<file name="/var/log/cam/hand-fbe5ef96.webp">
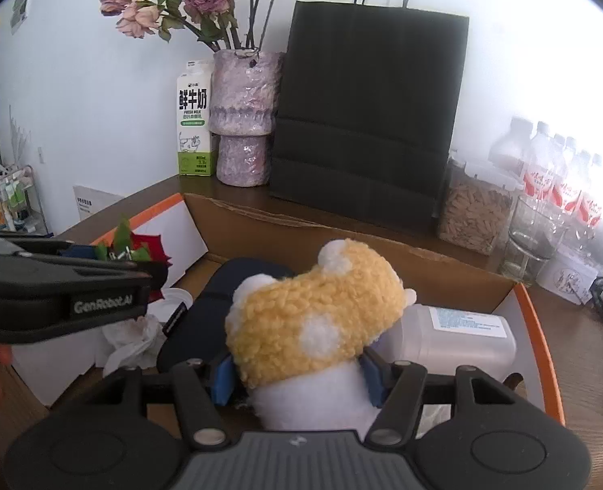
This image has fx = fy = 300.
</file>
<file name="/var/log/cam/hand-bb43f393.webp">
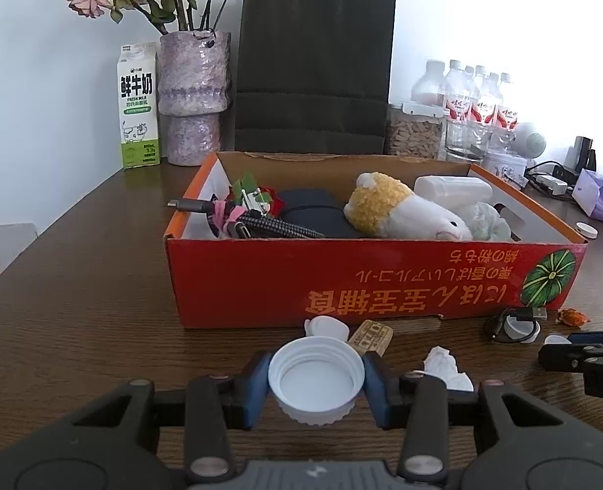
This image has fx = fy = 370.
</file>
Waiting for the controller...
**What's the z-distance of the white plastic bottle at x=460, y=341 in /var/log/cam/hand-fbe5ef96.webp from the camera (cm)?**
15.3 cm

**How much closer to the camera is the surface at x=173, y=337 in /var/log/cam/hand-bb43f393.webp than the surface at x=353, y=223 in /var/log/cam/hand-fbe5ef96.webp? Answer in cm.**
19.4 cm

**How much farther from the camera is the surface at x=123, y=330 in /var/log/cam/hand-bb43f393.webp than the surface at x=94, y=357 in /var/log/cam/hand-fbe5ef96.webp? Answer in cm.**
7.2 cm

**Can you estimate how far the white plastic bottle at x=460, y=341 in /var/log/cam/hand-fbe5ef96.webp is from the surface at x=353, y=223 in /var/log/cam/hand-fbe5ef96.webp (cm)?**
29.6 cm

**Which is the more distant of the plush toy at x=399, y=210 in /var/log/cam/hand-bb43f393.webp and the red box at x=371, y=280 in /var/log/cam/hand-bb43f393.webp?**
the plush toy

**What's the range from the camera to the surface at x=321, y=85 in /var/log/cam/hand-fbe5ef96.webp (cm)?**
39.0 cm

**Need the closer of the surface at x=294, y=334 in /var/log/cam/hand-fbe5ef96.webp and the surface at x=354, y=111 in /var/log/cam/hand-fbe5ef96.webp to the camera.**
the surface at x=294, y=334 in /var/log/cam/hand-fbe5ef96.webp

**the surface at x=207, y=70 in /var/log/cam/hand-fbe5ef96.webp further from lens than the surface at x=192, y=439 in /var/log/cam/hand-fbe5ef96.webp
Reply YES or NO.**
YES

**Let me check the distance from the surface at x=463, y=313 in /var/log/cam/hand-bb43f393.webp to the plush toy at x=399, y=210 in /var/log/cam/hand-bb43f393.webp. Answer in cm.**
10.6 cm

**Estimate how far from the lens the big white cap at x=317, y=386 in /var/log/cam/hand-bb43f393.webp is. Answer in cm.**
13.6 cm

